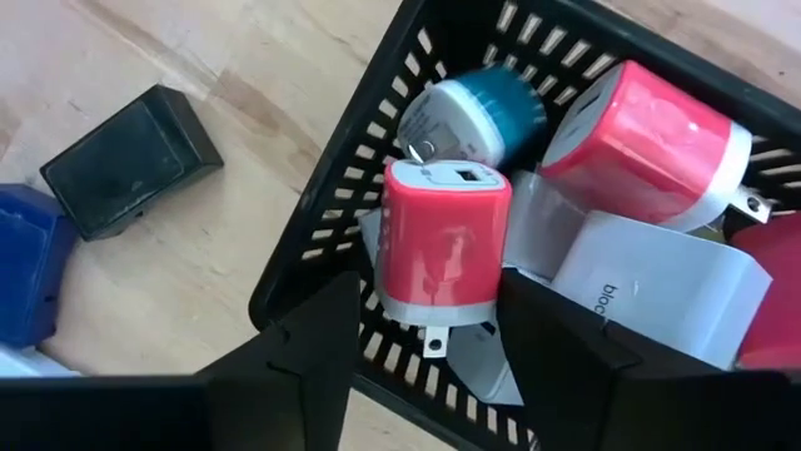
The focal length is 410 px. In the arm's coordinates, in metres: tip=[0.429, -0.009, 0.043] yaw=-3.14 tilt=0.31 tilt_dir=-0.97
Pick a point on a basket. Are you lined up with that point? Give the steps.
Basket: at (496, 29)
Spot straight below the gripper: (438, 294)
Gap right in the picture: about 0.014 m
Gap up in the picture: about 0.073 m
Picture right, in the arm's axes = (cos(yaw), sin(yaw)) = (cos(-3.14), sin(-3.14)) = (-1.000, -0.002)
Picture up, in the arm's axes = (-sin(yaw), cos(yaw)) = (0.002, -1.000)
Move = gap right * picture right + gap up * picture up = 0.014 * (-1.000, -0.002) + 0.073 * (0.002, -1.000) = (-0.014, -0.073) m
Goal = tip + move = (0.429, -0.009) + (-0.014, -0.073) = (0.415, -0.082) m
Distance to move = sqrt((-0.014)^2 + (-0.073)^2) = 0.074 m
Lined up (within 0.02 m)? 0.074 >= 0.02, so no
